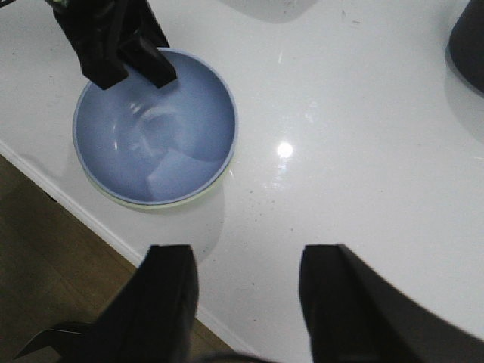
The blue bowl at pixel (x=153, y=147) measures 135 millimeters across.
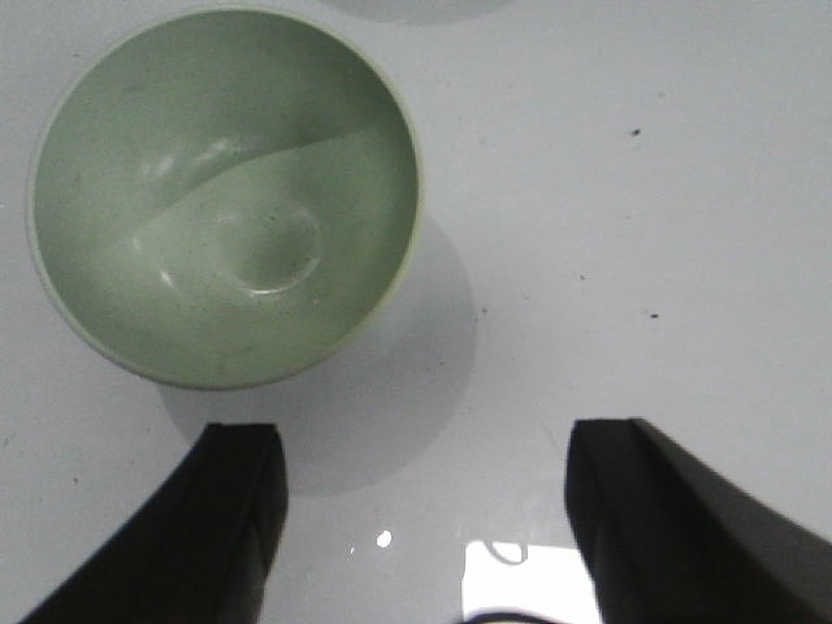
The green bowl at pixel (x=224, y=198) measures 135 millimeters across.
